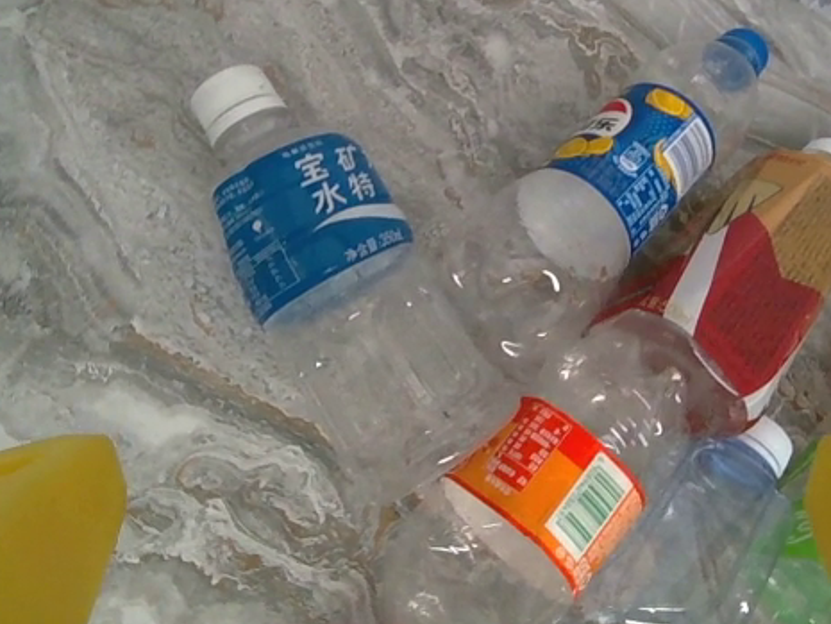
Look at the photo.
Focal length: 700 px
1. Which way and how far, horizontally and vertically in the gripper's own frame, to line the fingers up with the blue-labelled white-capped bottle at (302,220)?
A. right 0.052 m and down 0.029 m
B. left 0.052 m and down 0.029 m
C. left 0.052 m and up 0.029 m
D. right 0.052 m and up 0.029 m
B.
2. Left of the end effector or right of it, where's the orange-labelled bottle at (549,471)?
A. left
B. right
B.
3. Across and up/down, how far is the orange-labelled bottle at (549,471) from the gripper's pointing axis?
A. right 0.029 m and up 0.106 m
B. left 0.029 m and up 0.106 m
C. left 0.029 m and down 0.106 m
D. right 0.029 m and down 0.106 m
D.
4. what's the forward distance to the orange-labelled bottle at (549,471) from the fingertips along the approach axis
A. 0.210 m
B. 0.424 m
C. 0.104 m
C.
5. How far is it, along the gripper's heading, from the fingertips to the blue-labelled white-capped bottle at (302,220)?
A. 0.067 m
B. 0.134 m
B.
